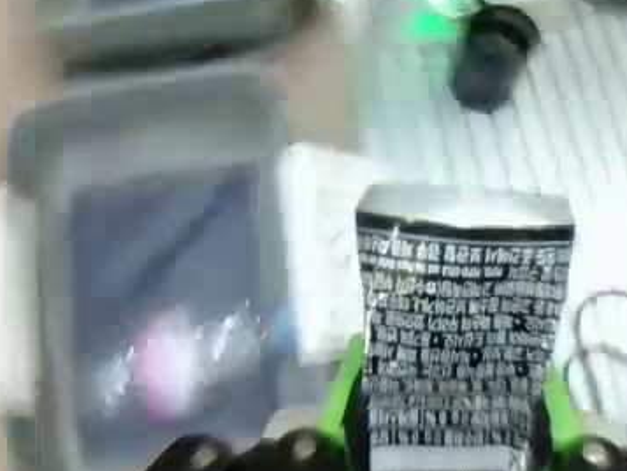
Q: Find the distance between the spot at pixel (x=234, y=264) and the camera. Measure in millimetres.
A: 474 millimetres.
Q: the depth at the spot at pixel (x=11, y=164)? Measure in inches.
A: Depth: 17.6 inches.
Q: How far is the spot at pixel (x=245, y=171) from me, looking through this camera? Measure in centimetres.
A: It's roughly 48.1 centimetres from the lens.
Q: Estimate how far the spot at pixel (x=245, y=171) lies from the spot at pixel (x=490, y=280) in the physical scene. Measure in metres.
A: The distance is about 0.379 metres.
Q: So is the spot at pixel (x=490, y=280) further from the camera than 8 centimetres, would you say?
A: Yes.
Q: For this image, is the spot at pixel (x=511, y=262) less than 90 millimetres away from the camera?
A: No.
